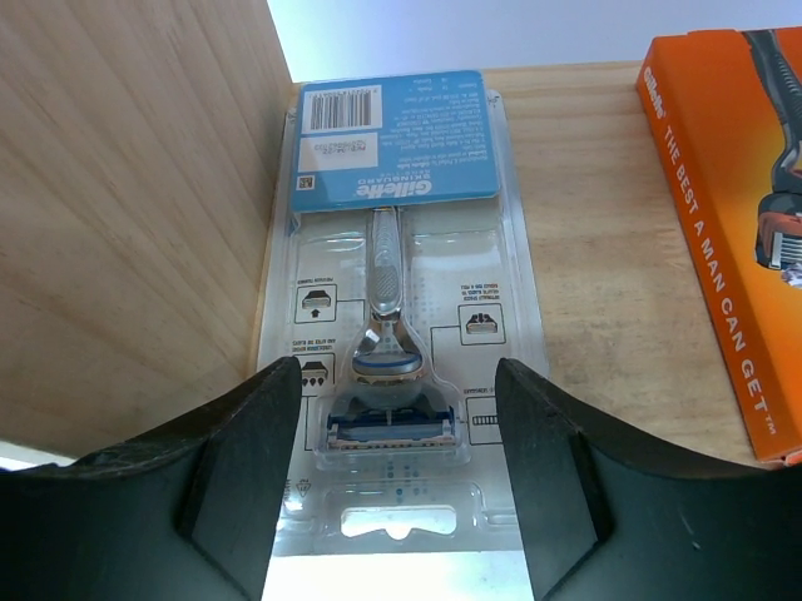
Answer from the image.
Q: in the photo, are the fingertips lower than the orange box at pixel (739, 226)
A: yes
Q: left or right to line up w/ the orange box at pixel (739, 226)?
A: right
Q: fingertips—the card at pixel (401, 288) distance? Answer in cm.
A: approximately 4.0 cm
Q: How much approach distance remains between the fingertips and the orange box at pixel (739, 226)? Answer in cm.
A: approximately 4.5 cm
